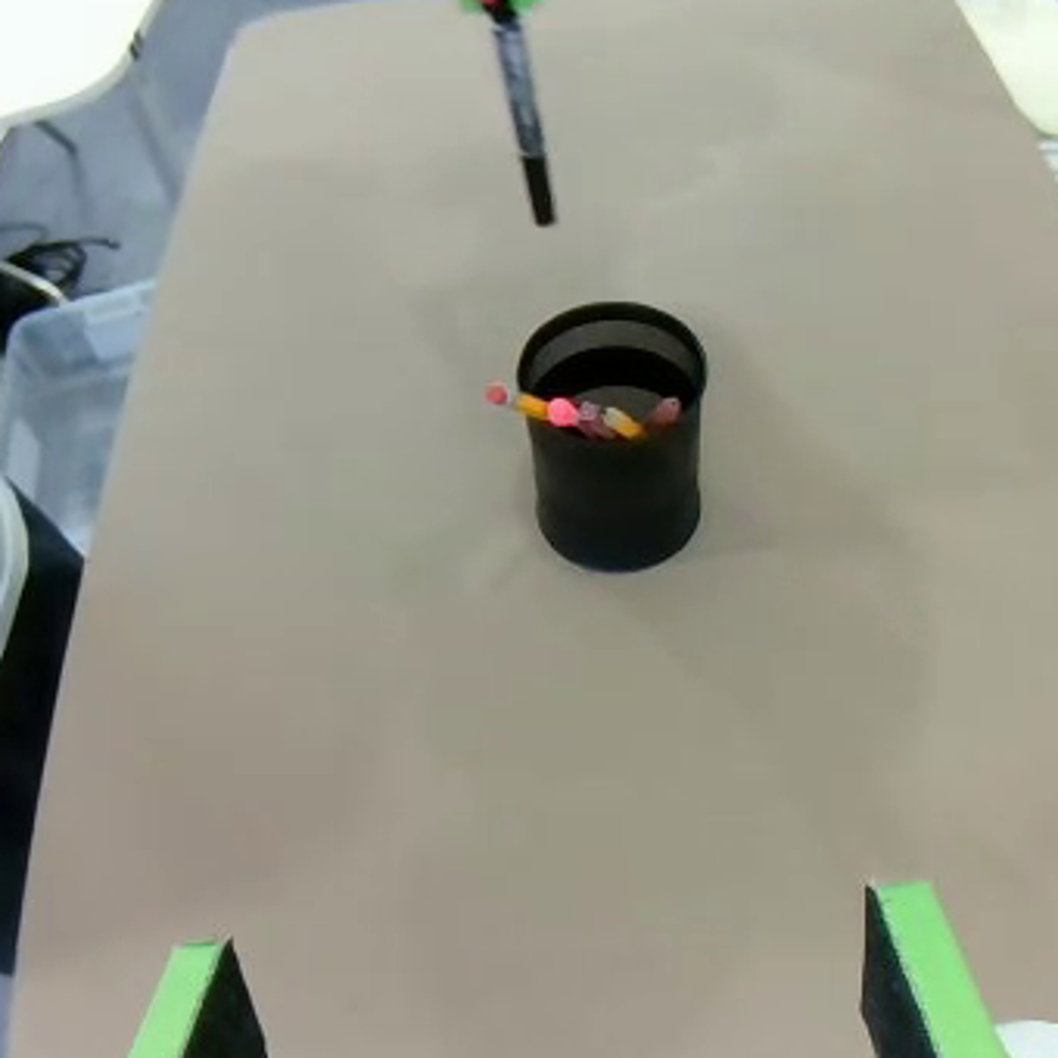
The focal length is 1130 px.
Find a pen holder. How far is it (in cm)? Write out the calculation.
Position in the image: (617, 499)
Edges: (611, 303), (611, 571)
Size in the image = 571 − 303 = 268 px
True size ≈ 12.5 cm
Depth = focal length × true size ÷ size in the image = 1130 × 12.5 ÷ 268 = 52.7 cm
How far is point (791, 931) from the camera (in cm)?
44.6
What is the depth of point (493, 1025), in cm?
43.9
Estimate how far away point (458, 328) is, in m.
0.632
